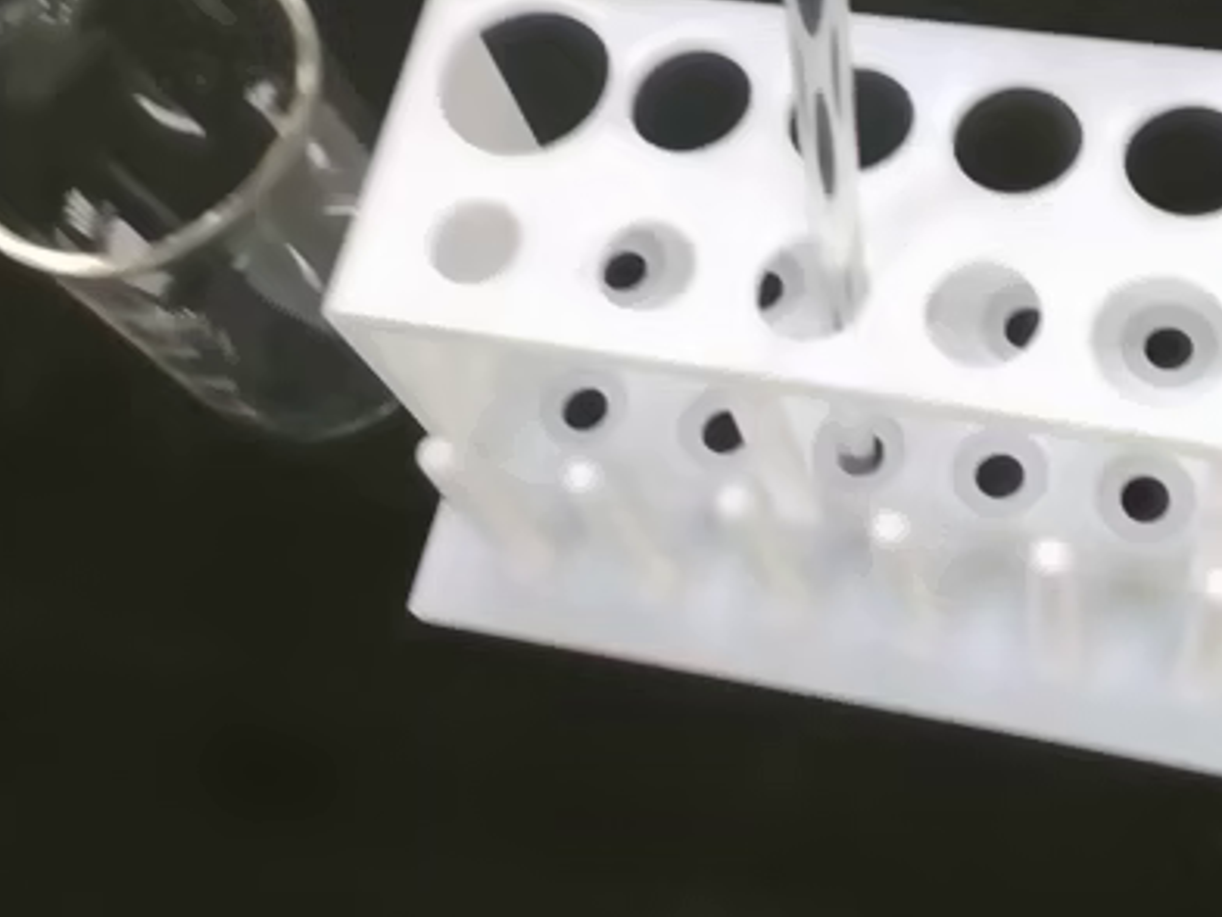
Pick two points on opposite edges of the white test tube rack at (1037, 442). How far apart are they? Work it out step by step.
Actual size ≈ 13.1 cm
Edges: (1006, 730), (1082, 38)
Apparent size = √((1082 - 1006)² + (730 - 38)²) = 696 px
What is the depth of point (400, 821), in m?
0.369
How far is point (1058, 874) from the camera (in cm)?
34.8
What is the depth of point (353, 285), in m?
0.321
